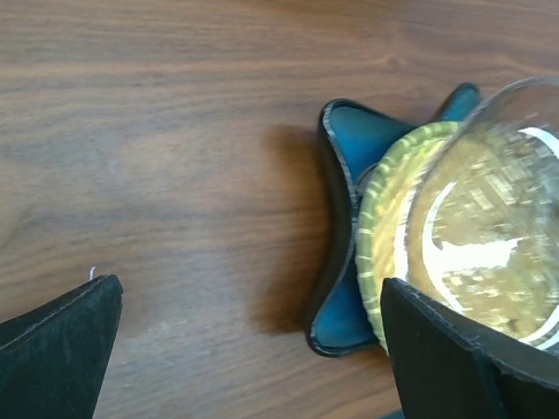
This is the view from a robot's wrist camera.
Q1. I'd like the distance from the camera to the surface at (46, 209). I need it in inches.
A1. roughly 8.2 inches

Q2. What's the range from the camera to the surface at (203, 124), in inches?
A2. roughly 10.0 inches

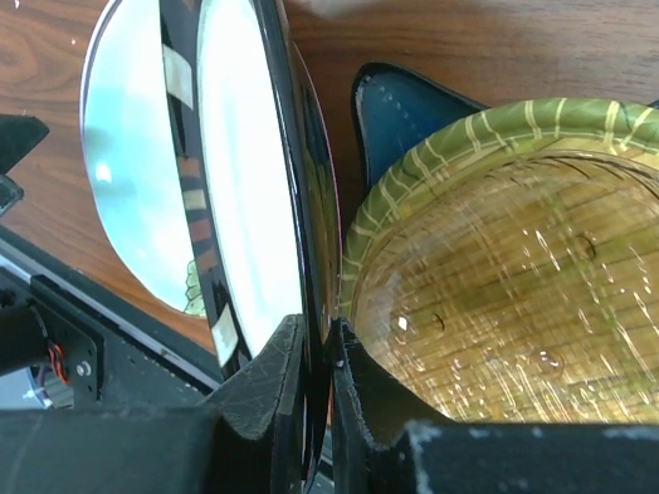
Q3. I'd like the distance from the camera to the surface at (67, 360). I need it in inches.
A3. roughly 18.6 inches

Q4. What's the range from the camera to the surface at (147, 285), in inches?
A4. roughly 12.6 inches

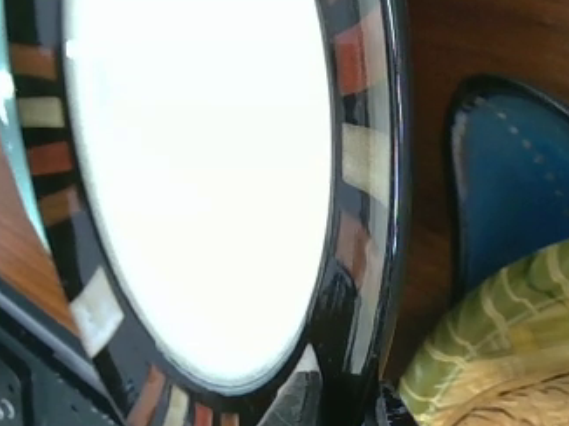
Q5. I'd like the distance from the camera to the surface at (149, 154). I need it in inches.
A5. roughly 9.0 inches

Q6. What's the range from the camera to the surface at (334, 325), in inches?
A6. roughly 5.8 inches

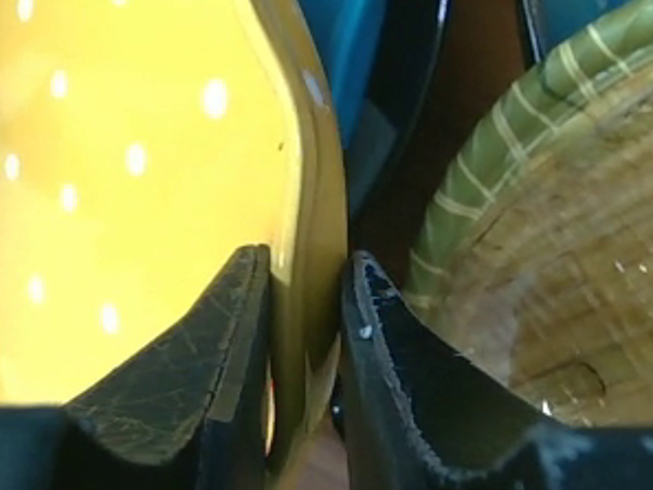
Q7. I'd like the distance from the camera to the surface at (596, 78). I need it in inches.
A7. roughly 6.7 inches

Q8. What's the range from the camera to the surface at (176, 214), in inches?
A8. roughly 7.2 inches

